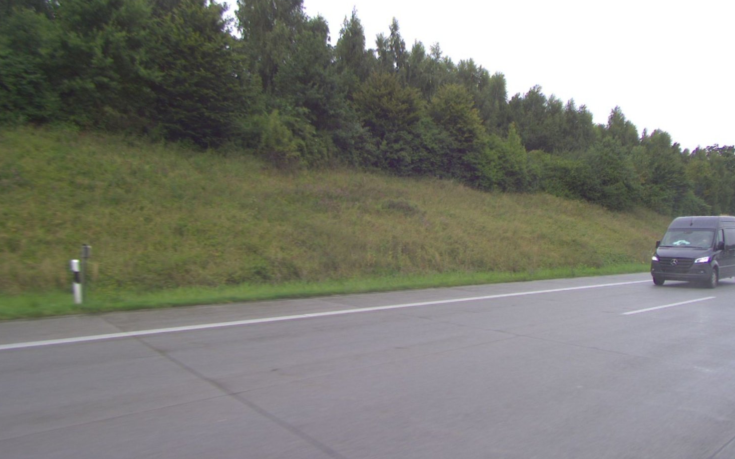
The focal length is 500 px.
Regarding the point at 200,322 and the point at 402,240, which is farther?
the point at 402,240

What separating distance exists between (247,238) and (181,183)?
16.2 feet

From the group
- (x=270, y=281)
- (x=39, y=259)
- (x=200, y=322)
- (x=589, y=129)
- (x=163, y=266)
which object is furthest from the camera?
(x=589, y=129)

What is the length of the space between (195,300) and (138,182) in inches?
387

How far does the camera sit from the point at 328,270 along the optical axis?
18.4m

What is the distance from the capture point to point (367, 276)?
749 inches

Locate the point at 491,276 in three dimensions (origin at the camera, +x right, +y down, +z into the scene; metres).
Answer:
(4.91, 1.78, 19.52)

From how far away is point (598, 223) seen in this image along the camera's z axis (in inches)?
1588

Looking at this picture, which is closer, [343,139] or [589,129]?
[343,139]

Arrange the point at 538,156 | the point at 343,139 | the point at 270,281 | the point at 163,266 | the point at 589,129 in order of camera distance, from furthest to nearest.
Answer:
1. the point at 589,129
2. the point at 538,156
3. the point at 343,139
4. the point at 270,281
5. the point at 163,266

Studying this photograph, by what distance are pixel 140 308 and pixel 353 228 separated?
1300cm

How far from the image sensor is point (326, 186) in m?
27.1

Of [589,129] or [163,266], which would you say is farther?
[589,129]

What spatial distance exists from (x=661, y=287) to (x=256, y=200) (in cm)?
1605

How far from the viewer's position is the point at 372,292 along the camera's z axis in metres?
14.6

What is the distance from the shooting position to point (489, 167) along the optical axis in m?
39.6

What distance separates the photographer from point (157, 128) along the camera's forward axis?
83.0 feet

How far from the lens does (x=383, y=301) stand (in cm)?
1207

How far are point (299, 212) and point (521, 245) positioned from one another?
13.6 m

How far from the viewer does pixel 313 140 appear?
29353 mm

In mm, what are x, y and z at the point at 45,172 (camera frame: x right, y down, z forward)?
(-11560, -1966, 18257)

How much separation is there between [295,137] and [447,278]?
595 inches

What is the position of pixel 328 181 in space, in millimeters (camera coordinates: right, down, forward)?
(-2188, -2582, 28162)
